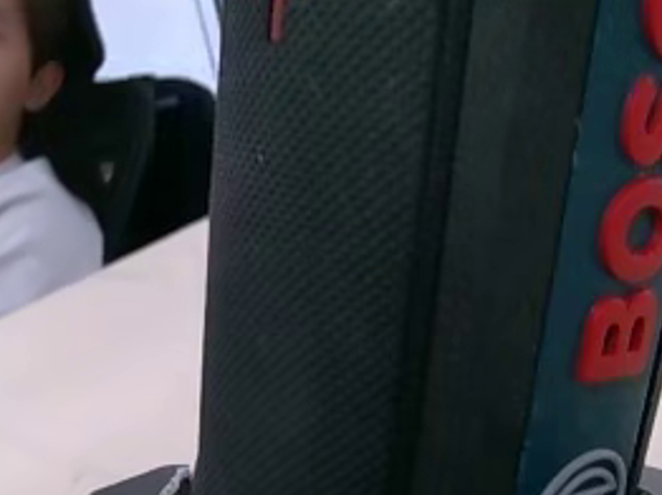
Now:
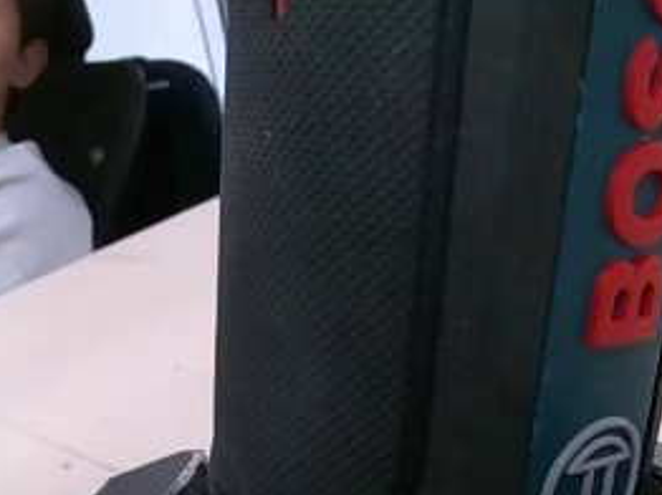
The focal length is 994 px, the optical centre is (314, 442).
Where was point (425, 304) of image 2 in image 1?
moved
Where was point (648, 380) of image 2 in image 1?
on the gripper
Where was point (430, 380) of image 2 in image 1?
moved
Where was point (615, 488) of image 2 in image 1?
on the gripper
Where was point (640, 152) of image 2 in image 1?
on the gripper
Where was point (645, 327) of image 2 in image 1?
on the gripper
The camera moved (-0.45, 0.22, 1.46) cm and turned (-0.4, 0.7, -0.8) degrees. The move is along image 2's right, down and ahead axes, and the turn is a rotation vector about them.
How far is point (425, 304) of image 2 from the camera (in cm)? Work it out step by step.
Match in image 1: it moved, so can't triangulate
Depth ≈ 6.4 cm
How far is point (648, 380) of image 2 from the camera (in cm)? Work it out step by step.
Match in image 1: it moves with the camera, so can't triangulate
Depth ≈ 6.9 cm
